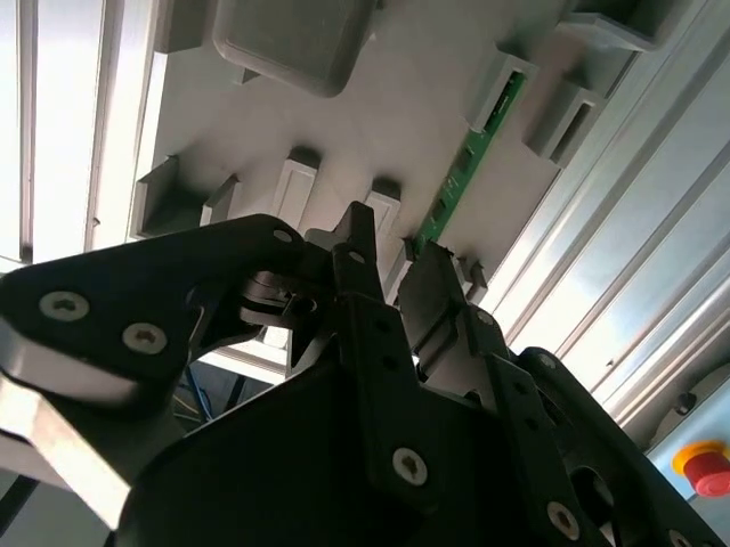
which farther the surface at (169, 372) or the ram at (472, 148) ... the ram at (472, 148)
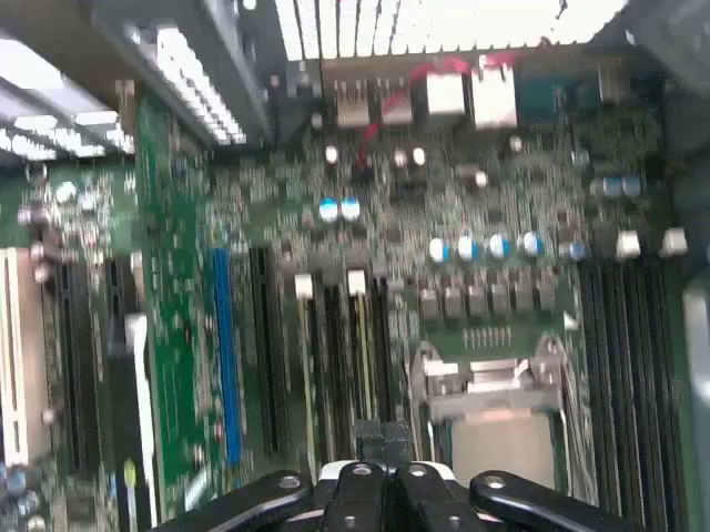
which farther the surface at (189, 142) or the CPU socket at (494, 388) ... the CPU socket at (494, 388)
